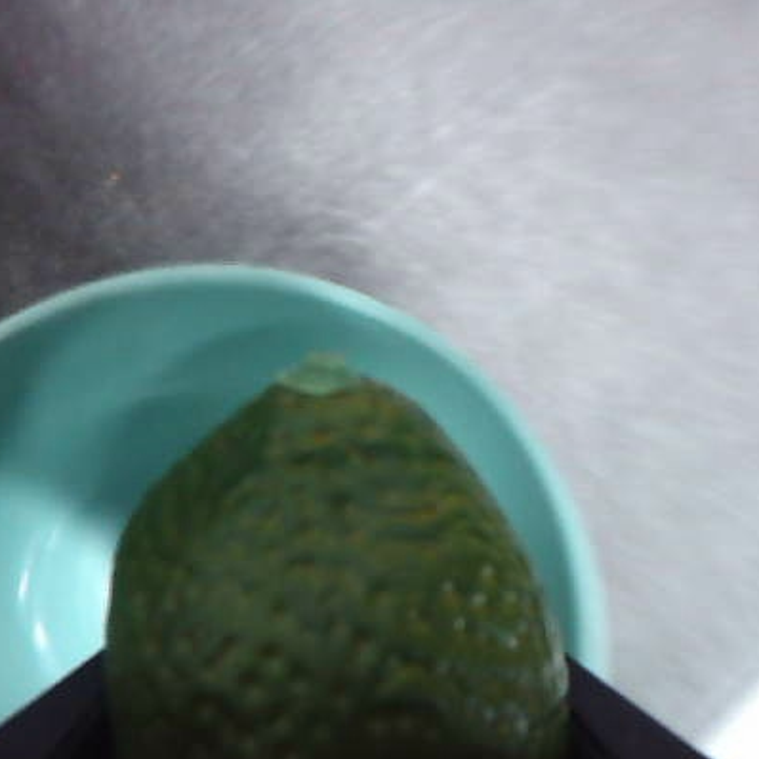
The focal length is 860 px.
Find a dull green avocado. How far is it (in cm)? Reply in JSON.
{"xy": [338, 681], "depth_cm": 7.3}
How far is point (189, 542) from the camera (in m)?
0.08
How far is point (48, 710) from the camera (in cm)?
9.6
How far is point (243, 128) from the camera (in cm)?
18.2
